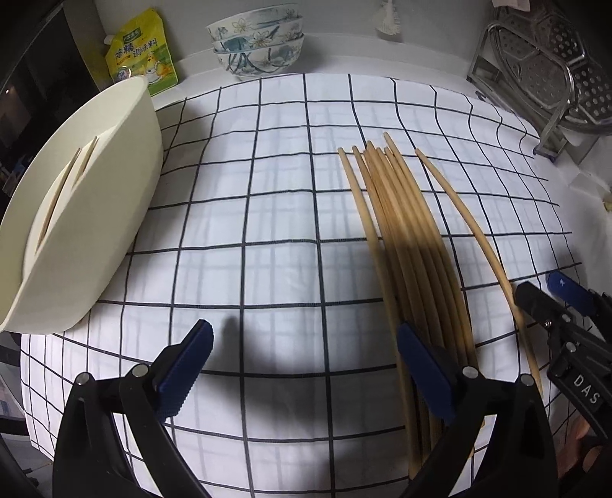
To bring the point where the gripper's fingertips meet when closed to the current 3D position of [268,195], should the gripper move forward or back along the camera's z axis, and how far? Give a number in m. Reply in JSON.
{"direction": "forward", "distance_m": 0.029}

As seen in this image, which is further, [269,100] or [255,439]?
[269,100]

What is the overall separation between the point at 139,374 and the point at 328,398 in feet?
0.30

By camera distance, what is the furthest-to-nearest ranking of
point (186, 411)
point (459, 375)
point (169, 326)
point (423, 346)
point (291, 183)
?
1. point (291, 183)
2. point (169, 326)
3. point (186, 411)
4. point (423, 346)
5. point (459, 375)

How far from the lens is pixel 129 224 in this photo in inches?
5.12

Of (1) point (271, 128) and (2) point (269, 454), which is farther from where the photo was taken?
(1) point (271, 128)

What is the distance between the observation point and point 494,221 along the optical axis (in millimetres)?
148

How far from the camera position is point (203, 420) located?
0.335 ft

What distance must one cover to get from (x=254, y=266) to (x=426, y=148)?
18.3 cm

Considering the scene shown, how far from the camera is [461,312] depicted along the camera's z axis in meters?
0.12

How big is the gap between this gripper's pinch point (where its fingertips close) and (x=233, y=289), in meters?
0.05

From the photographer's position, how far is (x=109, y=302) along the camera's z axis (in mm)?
130

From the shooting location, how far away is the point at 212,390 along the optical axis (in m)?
0.11

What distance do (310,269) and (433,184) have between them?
4.82 inches

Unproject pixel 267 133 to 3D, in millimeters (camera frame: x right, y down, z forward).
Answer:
(-34, -110, 188)

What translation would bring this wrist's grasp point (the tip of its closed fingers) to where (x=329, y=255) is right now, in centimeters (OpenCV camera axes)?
(1.4, -3.6, 1.1)

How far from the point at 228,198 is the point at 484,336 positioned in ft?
0.67

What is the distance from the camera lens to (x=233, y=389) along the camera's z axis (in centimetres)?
11.1

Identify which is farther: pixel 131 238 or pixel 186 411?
pixel 131 238

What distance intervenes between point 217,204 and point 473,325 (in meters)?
0.20

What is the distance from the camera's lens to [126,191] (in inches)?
4.58

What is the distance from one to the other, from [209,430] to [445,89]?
0.37 meters

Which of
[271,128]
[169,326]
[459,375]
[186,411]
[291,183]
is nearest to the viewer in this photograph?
[459,375]

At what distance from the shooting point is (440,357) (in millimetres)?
75

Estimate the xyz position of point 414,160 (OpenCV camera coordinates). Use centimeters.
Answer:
(9.2, -8.2, 17.2)

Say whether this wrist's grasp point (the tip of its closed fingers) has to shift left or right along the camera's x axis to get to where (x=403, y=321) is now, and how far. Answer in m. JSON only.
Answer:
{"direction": "right", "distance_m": 0.056}

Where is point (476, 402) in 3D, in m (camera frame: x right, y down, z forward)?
(0.054, 0.046, 0.049)
